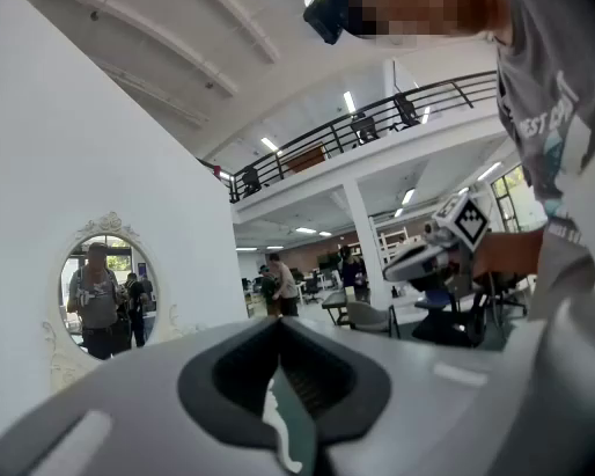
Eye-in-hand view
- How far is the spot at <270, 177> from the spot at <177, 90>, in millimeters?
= 3439
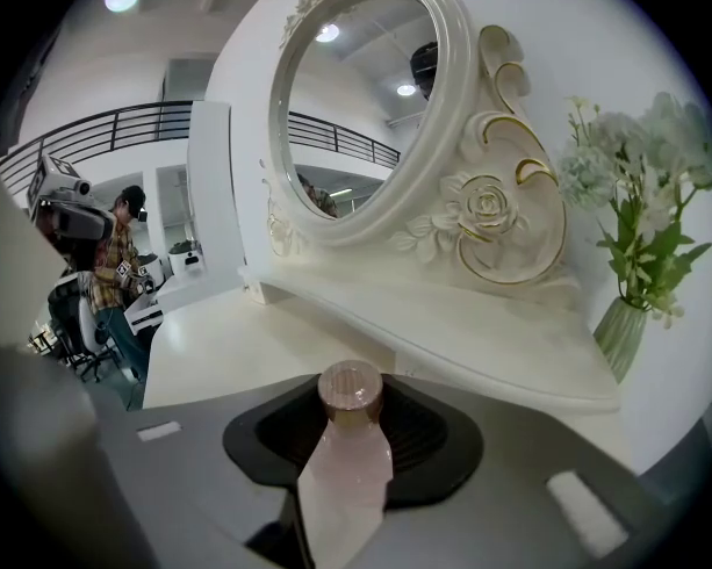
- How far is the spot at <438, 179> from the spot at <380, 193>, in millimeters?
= 82
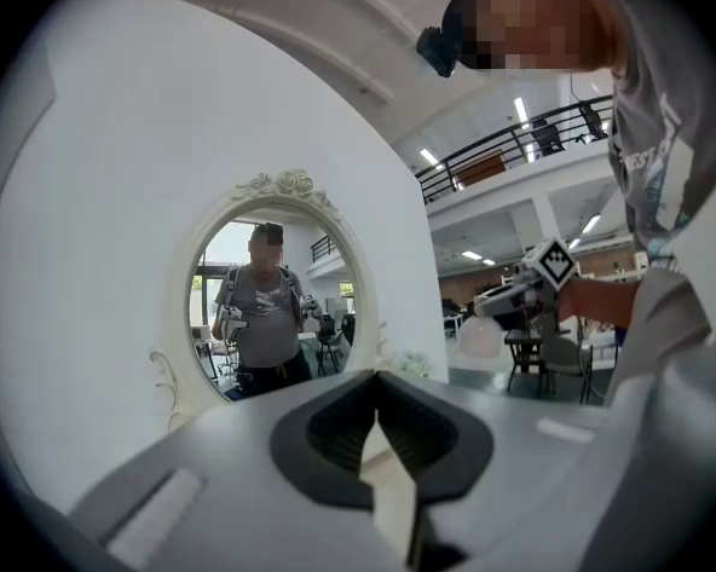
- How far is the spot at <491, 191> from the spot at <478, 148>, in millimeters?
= 1210
